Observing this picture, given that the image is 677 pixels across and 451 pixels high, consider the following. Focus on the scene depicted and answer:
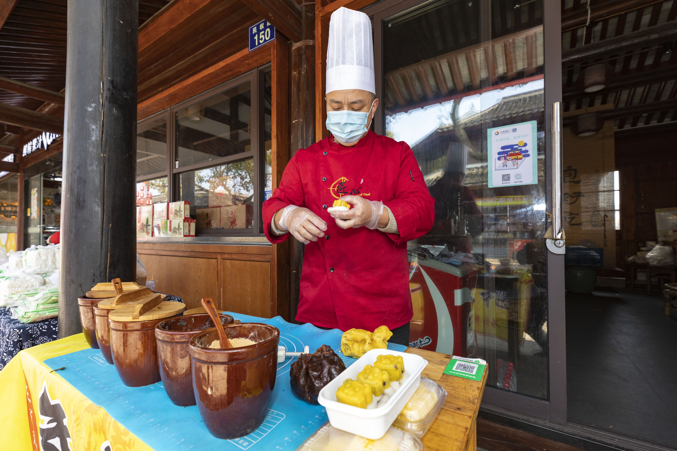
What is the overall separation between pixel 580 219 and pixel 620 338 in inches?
230

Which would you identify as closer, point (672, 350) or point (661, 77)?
point (672, 350)

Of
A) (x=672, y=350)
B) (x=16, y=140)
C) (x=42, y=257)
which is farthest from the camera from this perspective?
(x=16, y=140)

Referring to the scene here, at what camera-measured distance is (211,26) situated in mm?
3562

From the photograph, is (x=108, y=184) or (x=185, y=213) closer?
(x=108, y=184)

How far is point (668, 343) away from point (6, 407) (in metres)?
5.70

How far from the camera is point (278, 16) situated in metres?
2.50

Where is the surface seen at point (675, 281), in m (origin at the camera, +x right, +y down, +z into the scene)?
(6.66, 1.11, 5.89)

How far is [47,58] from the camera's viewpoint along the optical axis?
421cm

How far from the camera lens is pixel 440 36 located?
240cm

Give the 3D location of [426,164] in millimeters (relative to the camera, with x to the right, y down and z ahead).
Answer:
(715, -493, 2420)

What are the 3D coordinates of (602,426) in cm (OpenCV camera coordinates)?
(167, 128, 189)

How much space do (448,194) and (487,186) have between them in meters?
0.28

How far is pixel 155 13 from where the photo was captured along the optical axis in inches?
138

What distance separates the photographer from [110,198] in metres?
1.36

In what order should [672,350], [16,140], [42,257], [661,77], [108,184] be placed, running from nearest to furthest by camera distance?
[108,184] < [42,257] < [672,350] < [661,77] < [16,140]

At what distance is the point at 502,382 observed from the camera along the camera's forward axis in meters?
2.10

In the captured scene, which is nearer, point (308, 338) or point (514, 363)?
point (308, 338)

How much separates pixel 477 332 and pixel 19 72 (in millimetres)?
7018

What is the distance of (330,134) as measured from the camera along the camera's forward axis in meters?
1.76

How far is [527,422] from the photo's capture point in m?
1.95

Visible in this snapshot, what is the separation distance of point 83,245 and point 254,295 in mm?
2039

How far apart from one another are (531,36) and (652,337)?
13.8ft
